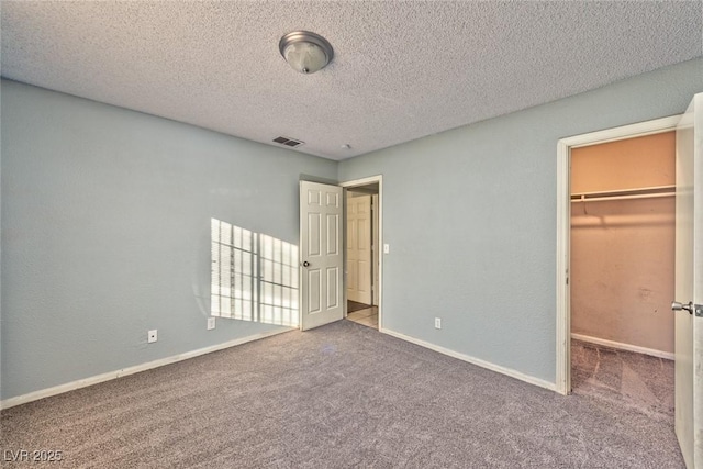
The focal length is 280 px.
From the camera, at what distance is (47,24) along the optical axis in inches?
60.3

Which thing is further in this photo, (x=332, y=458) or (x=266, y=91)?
(x=266, y=91)

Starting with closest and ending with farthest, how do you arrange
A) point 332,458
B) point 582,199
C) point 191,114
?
point 332,458, point 191,114, point 582,199

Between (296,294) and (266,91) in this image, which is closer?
(266,91)

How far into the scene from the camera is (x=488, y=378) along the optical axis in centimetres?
254

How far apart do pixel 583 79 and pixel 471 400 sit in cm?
256

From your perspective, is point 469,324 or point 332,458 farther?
point 469,324

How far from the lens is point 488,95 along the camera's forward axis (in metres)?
2.27

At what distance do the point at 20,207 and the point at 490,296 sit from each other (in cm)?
400

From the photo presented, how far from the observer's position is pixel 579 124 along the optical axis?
225 centimetres

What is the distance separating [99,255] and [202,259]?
0.83m

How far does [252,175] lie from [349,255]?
8.86ft

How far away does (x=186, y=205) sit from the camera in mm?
2920

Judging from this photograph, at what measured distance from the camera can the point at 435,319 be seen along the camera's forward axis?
319 centimetres

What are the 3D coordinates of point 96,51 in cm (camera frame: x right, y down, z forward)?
(-160, -115, 175)

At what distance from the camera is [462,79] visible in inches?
80.7

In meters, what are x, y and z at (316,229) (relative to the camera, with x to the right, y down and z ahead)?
(-0.49, -0.08, 3.99)

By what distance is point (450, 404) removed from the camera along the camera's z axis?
7.04ft

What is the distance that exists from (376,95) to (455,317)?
235 cm

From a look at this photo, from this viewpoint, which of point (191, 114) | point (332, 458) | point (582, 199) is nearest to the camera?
point (332, 458)

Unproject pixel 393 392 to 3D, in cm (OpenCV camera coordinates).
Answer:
(35, 131, 231)

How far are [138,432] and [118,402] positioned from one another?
498 mm

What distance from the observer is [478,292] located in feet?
9.30
